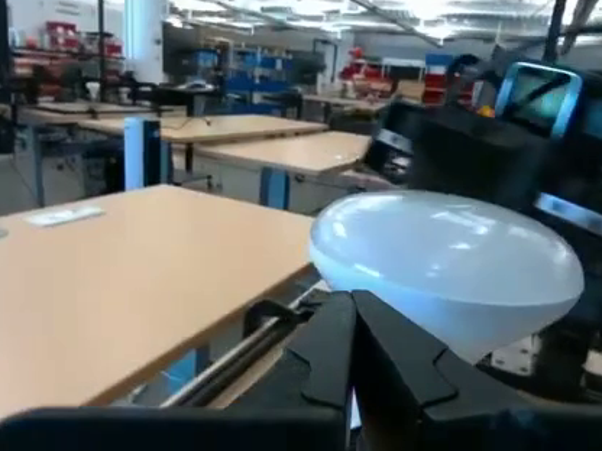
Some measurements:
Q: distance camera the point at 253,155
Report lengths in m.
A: Maybe 2.363 m.
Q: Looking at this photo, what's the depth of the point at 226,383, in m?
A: Its depth is about 0.558 m.
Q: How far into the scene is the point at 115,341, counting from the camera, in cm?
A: It's 66.3 cm away.
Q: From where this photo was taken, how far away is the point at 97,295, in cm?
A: Around 79.1 cm.
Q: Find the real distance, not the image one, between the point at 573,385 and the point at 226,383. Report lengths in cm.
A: They're about 43.5 cm apart.
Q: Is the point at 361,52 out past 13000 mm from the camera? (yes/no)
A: no
